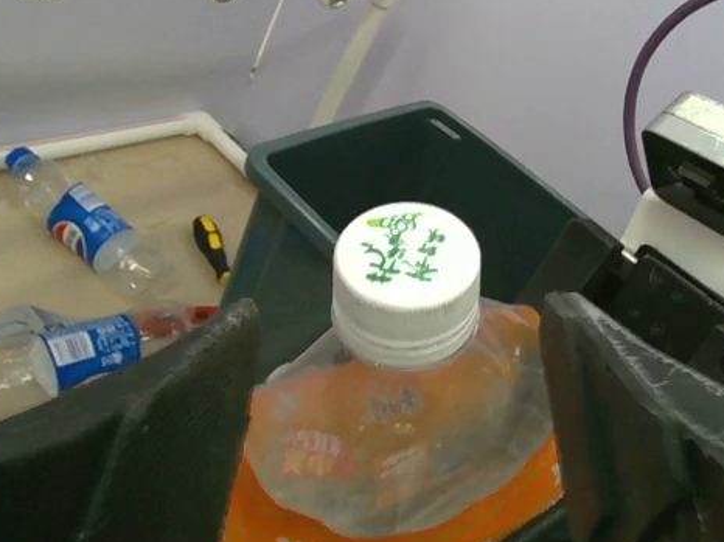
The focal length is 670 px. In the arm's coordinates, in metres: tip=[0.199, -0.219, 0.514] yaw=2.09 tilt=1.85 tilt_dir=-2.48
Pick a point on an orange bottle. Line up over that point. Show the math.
Orange bottle: pixel (379, 407)
Going straight down, the gripper lands at: (412, 303)
Gap right in the picture: about 0.000 m
Gap up in the picture: about -0.015 m
Picture right, in the arm's axes = (cos(yaw), sin(yaw)) = (cos(2.09), sin(2.09)) = (-0.496, 0.868)
Picture up, in the arm's axes = (-sin(yaw), cos(yaw)) = (-0.868, -0.496)
Move = gap right * picture right + gap up * picture up = 0.000 * (-0.496, 0.868) + (-0.015) * (-0.868, -0.496) = (0.013, 0.007) m
Goal = tip + move = (0.199, -0.219) + (0.013, 0.007) = (0.212, -0.212) m
Distance to move = sqrt(0.013^2 + 0.007^2) = 0.015 m
Already lined up (within 0.02 m)? 0.015 < 0.02, so yes
